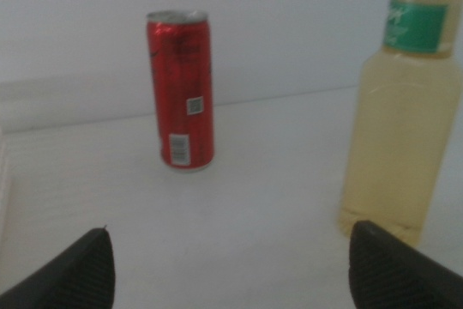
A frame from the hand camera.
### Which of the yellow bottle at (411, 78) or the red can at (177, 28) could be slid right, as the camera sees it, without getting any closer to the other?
the yellow bottle

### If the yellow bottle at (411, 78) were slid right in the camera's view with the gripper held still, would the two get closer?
no

